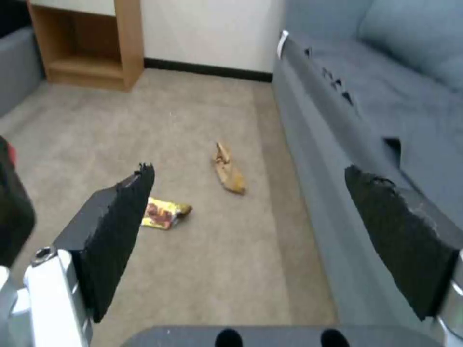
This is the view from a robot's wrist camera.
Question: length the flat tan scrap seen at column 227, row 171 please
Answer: Tip to tip, the flat tan scrap seen at column 227, row 171 measures about 163 mm.

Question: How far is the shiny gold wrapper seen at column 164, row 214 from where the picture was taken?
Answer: The image puts the shiny gold wrapper seen at column 164, row 214 at a depth of 685 mm.

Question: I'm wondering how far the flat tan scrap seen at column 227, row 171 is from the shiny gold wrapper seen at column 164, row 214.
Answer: The distance from the shiny gold wrapper seen at column 164, row 214 to the flat tan scrap seen at column 227, row 171 is 237 mm.

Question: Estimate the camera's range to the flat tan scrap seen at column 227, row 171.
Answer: The distance from the camera to the flat tan scrap seen at column 227, row 171 is 804 mm.

